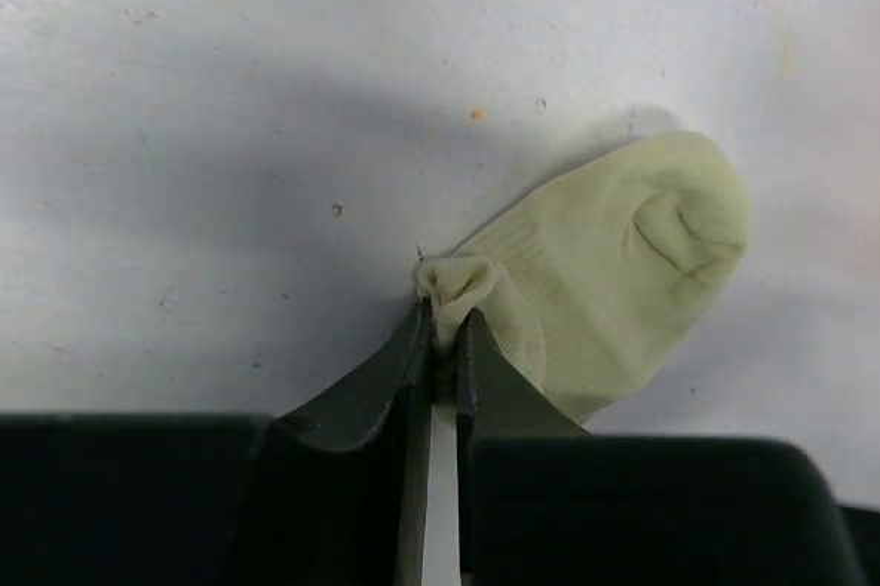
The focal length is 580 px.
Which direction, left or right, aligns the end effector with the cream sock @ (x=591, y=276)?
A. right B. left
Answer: A
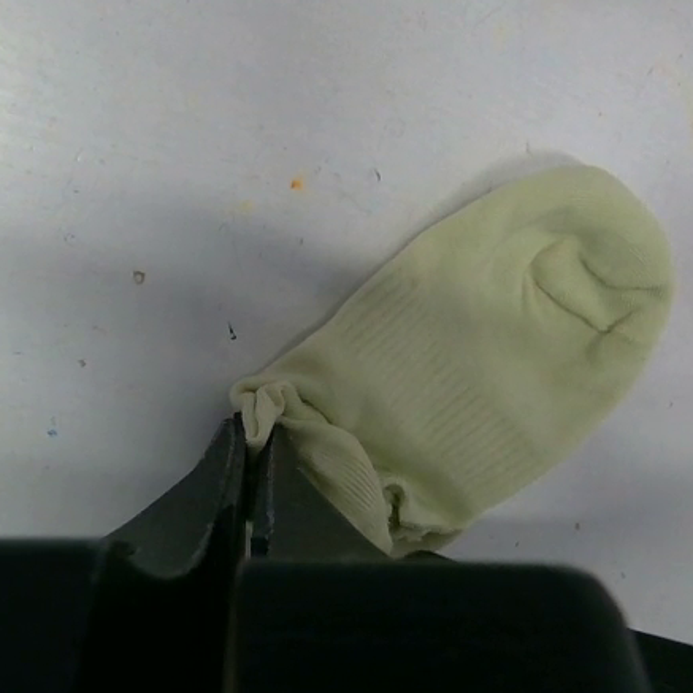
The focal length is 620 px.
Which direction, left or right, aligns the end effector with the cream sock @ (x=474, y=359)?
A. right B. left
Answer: A
